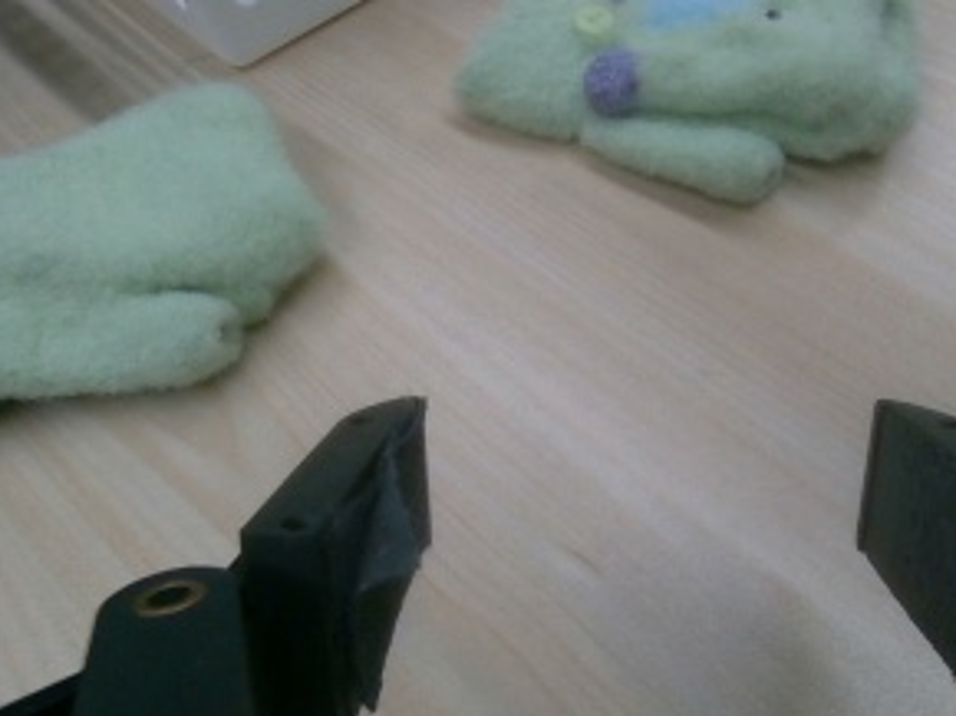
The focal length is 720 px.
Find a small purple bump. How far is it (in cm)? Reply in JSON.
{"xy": [611, 74], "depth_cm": 17.9}
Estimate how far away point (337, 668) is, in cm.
6.8
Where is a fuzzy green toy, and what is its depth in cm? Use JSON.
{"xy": [693, 87], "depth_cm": 17.6}
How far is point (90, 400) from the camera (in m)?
0.166
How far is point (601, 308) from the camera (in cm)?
16.5
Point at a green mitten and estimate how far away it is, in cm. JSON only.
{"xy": [84, 272], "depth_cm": 15.3}
